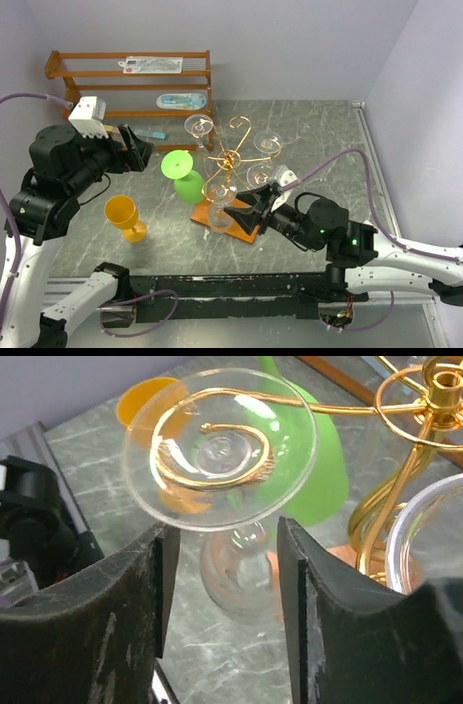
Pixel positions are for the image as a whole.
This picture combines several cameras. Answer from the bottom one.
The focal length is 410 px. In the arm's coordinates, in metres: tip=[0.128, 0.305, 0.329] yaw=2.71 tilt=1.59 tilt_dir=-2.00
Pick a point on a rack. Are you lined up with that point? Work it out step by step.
Rack: at (444, 380)
Going straight down, the gripper lands at: (228, 527)
Offset right in the image ≈ 0.093 m
Offset up in the image ≈ 0.061 m
Image right, in the arm's axes = (cos(yaw), sin(yaw)) = (cos(2.71), sin(2.71)) = (-0.908, 0.418)
Image up, in the arm's axes = (-sin(yaw), cos(yaw)) = (-0.418, -0.908)
Move = offset right × image right + offset up × image up = 0.093 × (-0.908, 0.418) + 0.061 × (-0.418, -0.908) = (-0.110, -0.017) m
New position = tip + move = (0.128, 0.305) + (-0.110, -0.017) = (0.018, 0.288) m
Length of the move = √((-0.110)² + (-0.017)²) = 0.111 m
Lined up (within 0.02 m)? 0.111 ≥ 0.02, so no
